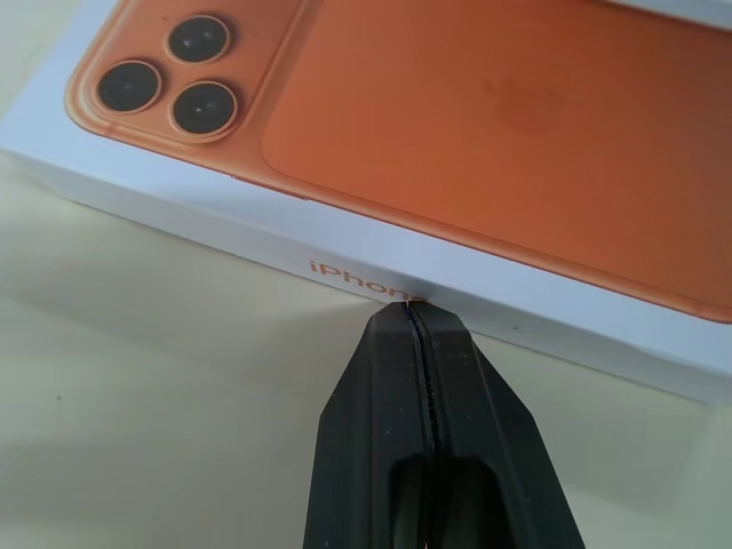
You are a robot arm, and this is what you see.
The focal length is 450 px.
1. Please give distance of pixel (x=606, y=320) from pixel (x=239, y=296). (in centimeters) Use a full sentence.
The 3D distance between pixel (x=606, y=320) and pixel (x=239, y=296) comes to 7.8 cm.
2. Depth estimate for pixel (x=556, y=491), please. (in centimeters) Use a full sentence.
In this image, the depth of pixel (x=556, y=491) is roughly 5.5 cm.
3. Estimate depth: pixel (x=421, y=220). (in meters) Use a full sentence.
The camera is separated from pixel (x=421, y=220) by 0.086 m.
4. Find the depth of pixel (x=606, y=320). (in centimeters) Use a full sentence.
Pixel (x=606, y=320) lies at roughly 8.1 cm from the camera.
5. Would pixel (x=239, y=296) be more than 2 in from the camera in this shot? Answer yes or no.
yes
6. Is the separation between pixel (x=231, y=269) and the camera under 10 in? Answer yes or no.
yes
